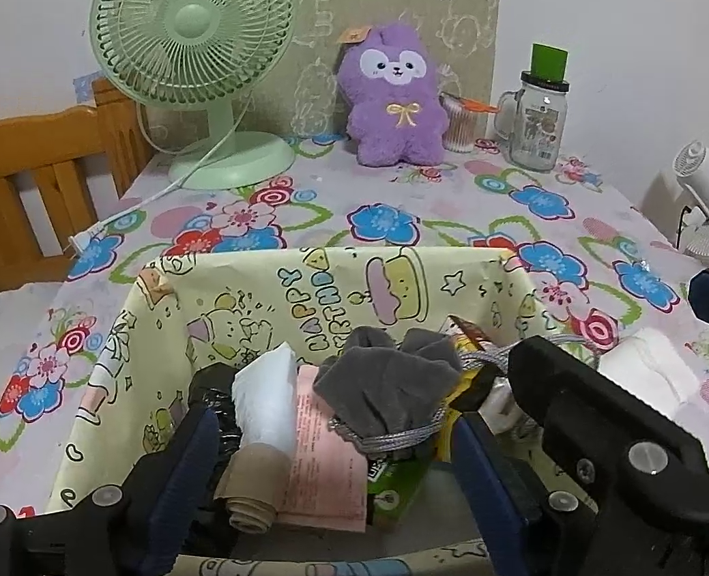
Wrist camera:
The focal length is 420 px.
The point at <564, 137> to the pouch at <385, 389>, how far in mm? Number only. 720
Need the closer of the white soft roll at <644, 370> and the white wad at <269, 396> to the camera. white wad
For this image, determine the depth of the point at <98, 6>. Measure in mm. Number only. 289
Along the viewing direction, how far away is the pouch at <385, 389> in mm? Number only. 160
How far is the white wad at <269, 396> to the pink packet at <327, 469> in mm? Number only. 42
